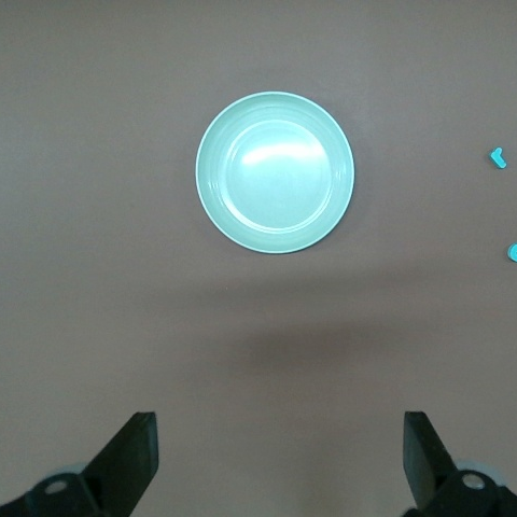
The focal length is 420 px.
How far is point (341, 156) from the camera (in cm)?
52.5
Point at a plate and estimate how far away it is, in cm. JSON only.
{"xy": [275, 156], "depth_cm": 53.4}
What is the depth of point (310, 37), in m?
0.52
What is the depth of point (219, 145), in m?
0.53
